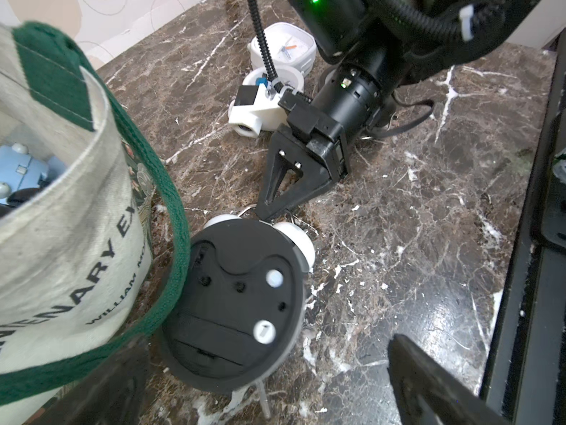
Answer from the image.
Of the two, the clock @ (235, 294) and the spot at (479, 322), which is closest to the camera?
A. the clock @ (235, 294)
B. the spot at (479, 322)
A. the clock @ (235, 294)
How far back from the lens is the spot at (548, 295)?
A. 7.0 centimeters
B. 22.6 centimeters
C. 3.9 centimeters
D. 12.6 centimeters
B. 22.6 centimeters
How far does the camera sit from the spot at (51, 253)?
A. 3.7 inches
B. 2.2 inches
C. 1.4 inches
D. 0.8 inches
A. 3.7 inches
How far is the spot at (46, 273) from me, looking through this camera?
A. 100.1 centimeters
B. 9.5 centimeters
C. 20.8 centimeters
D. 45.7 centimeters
B. 9.5 centimeters
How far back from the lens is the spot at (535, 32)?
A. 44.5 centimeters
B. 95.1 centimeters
A. 44.5 centimeters
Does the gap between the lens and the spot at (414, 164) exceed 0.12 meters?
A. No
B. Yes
B. Yes
